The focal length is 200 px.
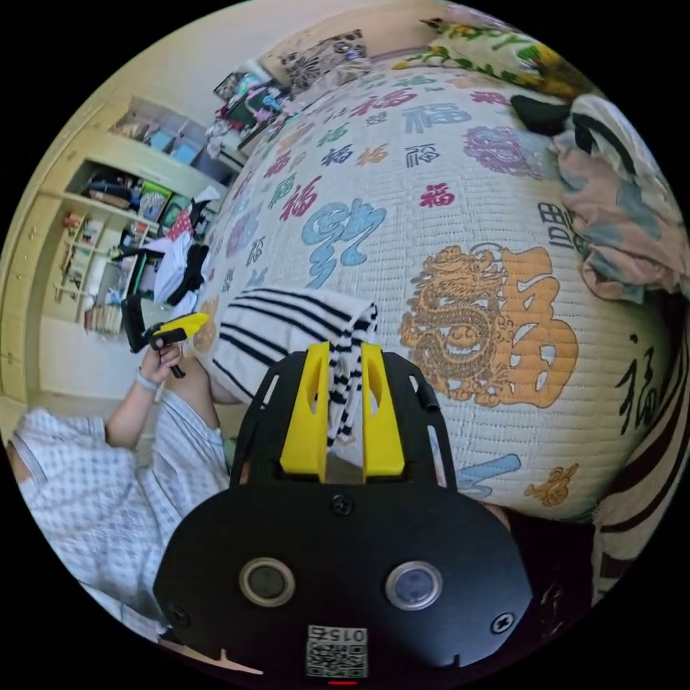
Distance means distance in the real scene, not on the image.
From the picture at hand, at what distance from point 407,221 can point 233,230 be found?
0.650m

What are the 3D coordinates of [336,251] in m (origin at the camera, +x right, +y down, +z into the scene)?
(-0.017, -0.159, 0.301)

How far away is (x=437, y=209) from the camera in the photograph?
21.7 cm

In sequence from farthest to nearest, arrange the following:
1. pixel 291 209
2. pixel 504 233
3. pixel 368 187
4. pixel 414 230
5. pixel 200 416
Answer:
pixel 200 416, pixel 291 209, pixel 368 187, pixel 414 230, pixel 504 233

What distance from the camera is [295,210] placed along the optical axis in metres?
0.379

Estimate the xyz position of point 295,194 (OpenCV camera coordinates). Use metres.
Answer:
(-0.124, -0.383, 0.397)

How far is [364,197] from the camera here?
0.286m

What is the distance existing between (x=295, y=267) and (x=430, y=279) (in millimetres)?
245

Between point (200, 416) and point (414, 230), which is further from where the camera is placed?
point (200, 416)

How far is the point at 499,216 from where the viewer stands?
172 millimetres

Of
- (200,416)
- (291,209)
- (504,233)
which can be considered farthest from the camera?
(200,416)

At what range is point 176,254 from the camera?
557 millimetres

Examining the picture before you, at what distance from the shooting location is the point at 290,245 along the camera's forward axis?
0.369 meters

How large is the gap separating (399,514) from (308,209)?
0.468 metres

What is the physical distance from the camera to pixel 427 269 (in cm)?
22.0

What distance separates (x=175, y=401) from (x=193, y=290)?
468mm

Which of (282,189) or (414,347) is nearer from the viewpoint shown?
(414,347)

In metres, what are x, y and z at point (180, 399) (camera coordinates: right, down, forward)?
(-0.496, 0.147, 0.469)

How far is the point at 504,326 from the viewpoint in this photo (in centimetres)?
16.8

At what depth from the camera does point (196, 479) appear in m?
0.287

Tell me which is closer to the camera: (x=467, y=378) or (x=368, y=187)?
(x=467, y=378)

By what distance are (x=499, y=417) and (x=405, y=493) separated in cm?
18.0

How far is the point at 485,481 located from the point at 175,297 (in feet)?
3.667
